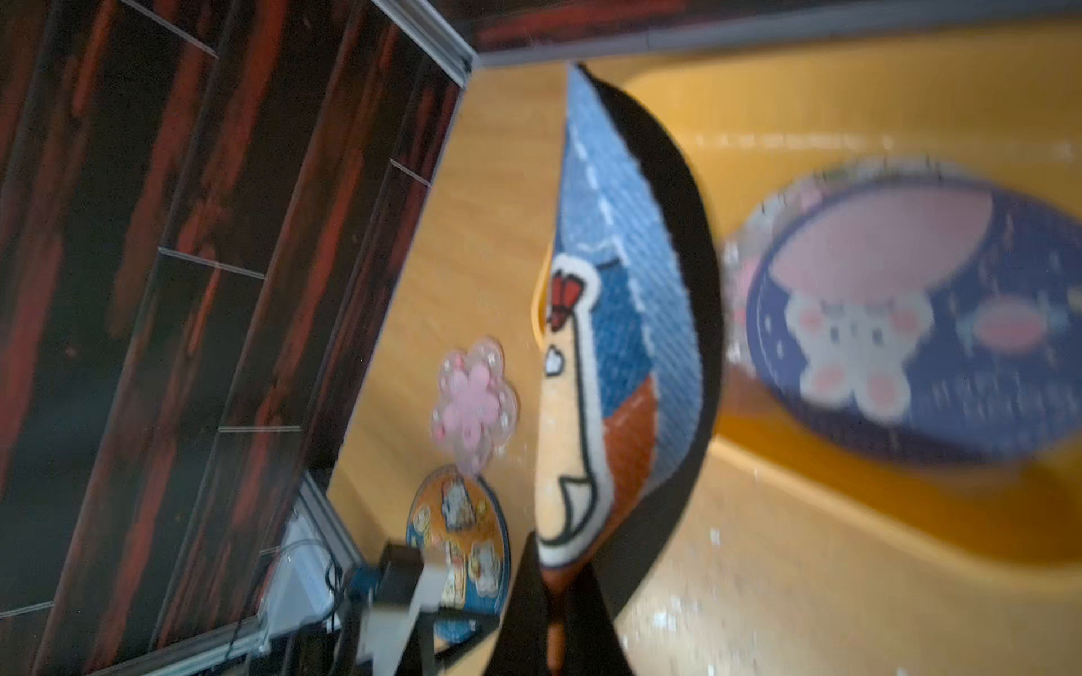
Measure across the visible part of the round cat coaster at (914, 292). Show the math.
Real span ≈ 17.4 cm
Opposite edges: (913, 173), (913, 461)
Span in the image = 461 - 173 = 288 px
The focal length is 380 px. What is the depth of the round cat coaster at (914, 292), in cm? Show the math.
Distance from the camera = focal length * real span / span in the image = 380 * 17.4 / 288 = 23.0 cm
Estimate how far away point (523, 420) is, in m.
0.422
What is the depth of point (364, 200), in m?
0.615
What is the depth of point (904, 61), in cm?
23.3
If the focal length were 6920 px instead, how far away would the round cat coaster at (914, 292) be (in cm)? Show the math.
Distance from the camera = focal length * real span / span in the image = 6920 * 17.4 / 288 = 418.1 cm
